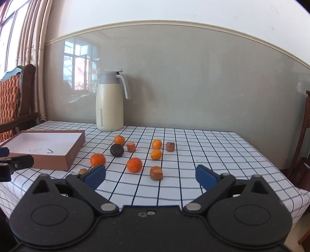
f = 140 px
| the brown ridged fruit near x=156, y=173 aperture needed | 3.0 centimeters |
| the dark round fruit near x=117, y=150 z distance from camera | 42.0 centimeters |
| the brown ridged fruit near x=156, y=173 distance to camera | 32.0 centimeters |
